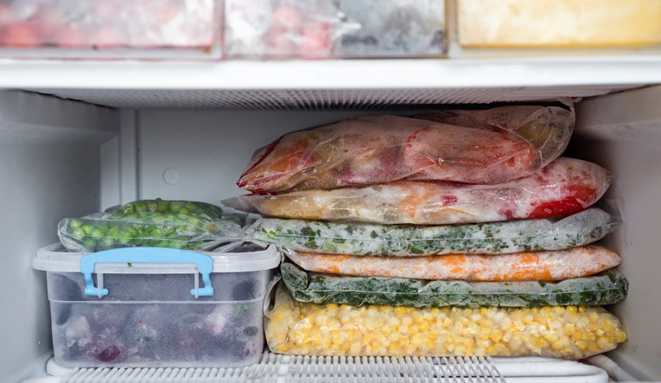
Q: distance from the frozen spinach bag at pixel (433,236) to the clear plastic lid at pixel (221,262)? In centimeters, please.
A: Somewhere around 14.8 cm.
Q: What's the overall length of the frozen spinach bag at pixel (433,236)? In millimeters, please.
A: It's 255 mm long.
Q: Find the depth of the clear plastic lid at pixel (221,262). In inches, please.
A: Its depth is about 22.5 in.
